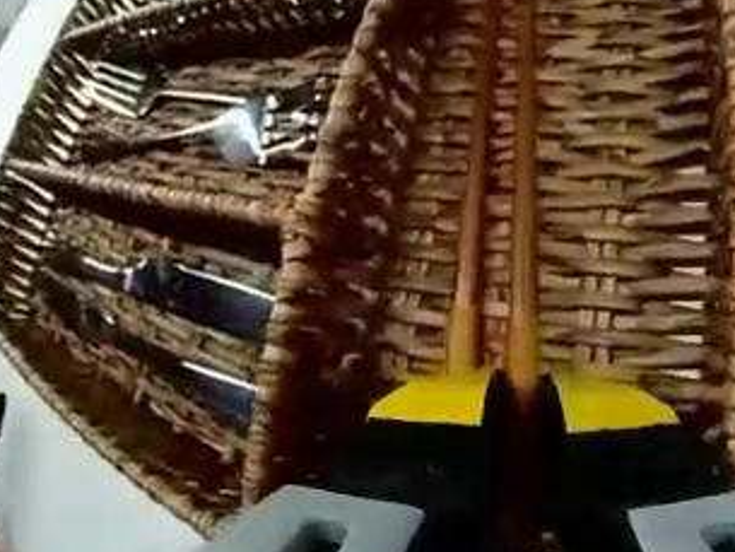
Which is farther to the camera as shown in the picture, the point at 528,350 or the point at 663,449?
the point at 528,350

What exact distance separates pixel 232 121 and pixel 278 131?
1.18 inches

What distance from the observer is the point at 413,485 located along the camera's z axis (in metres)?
0.077

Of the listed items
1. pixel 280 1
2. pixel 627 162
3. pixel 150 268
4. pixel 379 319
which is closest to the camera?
pixel 627 162

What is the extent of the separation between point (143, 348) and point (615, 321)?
0.186 metres

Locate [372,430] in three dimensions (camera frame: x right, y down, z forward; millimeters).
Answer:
(0, 29, 92)

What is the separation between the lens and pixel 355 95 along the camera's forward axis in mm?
125

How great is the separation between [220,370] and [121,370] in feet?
0.220

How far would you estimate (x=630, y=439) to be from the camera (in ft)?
0.258

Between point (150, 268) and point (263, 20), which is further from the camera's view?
point (150, 268)

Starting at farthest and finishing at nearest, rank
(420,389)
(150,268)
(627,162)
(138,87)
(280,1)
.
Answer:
(138,87) > (150,268) > (280,1) > (627,162) > (420,389)

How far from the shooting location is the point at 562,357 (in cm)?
12.7

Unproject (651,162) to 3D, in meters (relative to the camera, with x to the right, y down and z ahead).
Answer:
(0.078, -0.030, 0.123)

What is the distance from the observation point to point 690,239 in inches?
4.51

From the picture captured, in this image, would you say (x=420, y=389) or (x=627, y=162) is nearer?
(x=420, y=389)

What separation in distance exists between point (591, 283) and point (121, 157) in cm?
24.1

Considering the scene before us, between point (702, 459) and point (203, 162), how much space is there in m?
0.208

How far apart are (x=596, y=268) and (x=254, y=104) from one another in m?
0.151

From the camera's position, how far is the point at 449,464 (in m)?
0.081

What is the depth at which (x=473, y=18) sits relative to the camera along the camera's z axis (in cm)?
15.9

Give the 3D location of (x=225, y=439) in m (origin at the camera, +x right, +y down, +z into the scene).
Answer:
(-0.054, 0.061, 0.177)

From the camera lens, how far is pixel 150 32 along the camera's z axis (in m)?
0.222

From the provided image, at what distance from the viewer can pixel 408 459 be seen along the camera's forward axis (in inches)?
3.29
